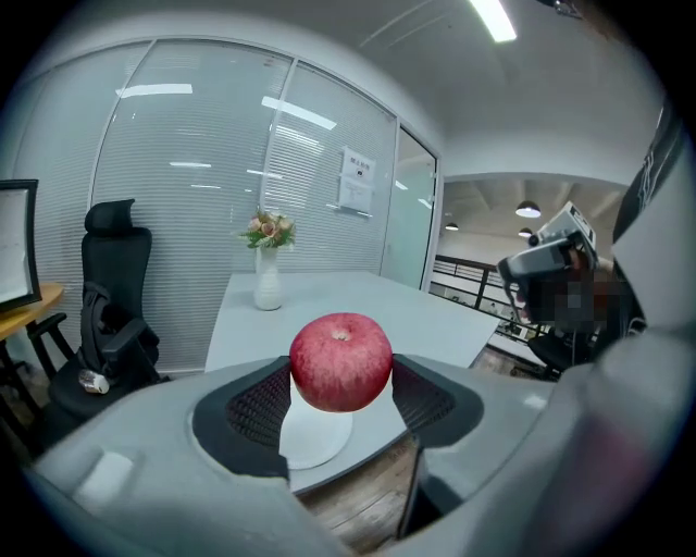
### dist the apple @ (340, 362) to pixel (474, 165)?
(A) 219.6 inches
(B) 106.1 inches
B

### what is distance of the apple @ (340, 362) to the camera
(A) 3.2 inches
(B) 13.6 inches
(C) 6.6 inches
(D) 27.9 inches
A

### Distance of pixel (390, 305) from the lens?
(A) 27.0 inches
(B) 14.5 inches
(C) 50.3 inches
A

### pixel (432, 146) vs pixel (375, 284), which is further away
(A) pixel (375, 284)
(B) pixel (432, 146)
B

